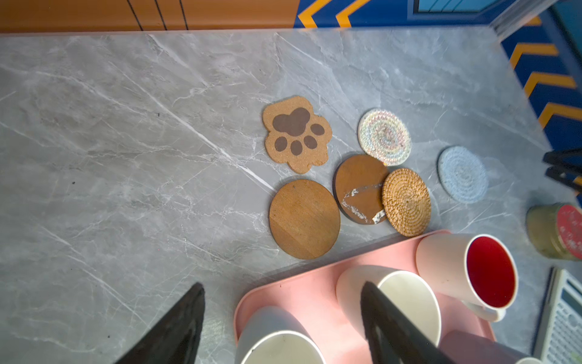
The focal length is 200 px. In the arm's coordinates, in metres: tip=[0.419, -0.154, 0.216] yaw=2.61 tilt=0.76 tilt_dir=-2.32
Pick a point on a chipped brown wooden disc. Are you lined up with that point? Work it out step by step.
Chipped brown wooden disc: at (358, 185)
Where the gripper would land, going straight down: (252, 259)
Gap right in the image ≈ 0.167 m
Gap up in the image ≈ 0.102 m
Image right, in the arm's axes = (cos(yaw), sin(yaw)) = (cos(2.61), sin(2.61)) = (-0.862, 0.507)
Image up, in the arm's axes = (-sin(yaw), cos(yaw)) = (-0.507, -0.862)
Move = gap right * image right + gap up * image up = 0.167 * (-0.862, 0.507) + 0.102 * (-0.507, -0.862) = (-0.196, -0.003) m
New position = tip + move = (0.419, -0.154) + (-0.196, -0.003) = (0.223, -0.157) m
Length of the move = sqrt((-0.196)^2 + (-0.003)^2) = 0.196 m
Lined up (within 0.02 m)? 0.196 >= 0.02, so no
